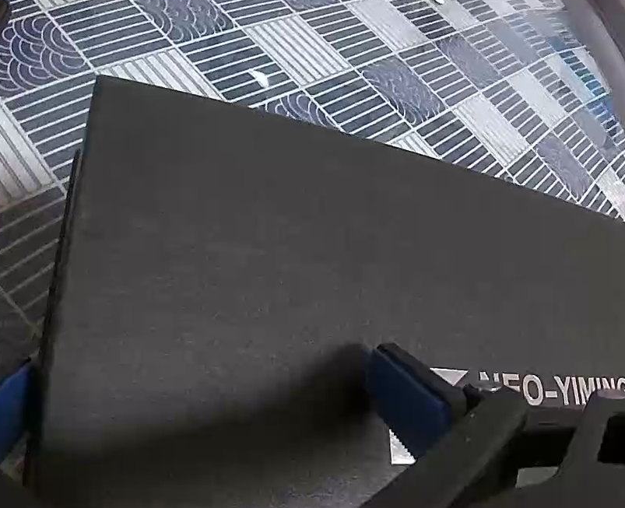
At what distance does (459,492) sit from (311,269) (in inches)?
3.55

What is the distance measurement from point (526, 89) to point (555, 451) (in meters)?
0.61

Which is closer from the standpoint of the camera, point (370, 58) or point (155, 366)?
point (155, 366)

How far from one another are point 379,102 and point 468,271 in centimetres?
32.8

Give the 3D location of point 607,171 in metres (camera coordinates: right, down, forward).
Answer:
(0.360, -0.092, 0.632)

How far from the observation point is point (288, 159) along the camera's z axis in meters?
0.17

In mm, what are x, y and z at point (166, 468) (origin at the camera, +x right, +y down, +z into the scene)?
(-30, 47, 117)

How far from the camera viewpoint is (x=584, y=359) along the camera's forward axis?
192 mm

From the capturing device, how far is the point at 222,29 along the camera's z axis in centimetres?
44.3

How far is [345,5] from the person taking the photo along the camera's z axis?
1.787 ft

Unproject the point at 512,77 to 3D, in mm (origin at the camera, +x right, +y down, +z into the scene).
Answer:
(238, -198, 626)

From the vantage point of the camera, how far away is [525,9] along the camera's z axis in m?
0.77

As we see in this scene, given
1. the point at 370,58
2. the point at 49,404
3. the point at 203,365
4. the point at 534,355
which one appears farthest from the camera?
the point at 370,58

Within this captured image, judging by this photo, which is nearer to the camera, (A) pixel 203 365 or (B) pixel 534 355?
(A) pixel 203 365

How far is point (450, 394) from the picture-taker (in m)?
0.11

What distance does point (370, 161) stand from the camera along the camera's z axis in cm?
18.4

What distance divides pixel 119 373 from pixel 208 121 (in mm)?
78

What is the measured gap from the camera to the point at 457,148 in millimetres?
503

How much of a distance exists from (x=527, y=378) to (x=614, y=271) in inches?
3.33

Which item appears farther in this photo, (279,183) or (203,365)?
(279,183)

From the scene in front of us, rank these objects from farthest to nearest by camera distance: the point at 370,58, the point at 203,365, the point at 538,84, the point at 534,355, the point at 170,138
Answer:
the point at 538,84
the point at 370,58
the point at 534,355
the point at 170,138
the point at 203,365

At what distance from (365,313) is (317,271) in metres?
0.02

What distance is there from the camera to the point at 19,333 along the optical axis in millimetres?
265
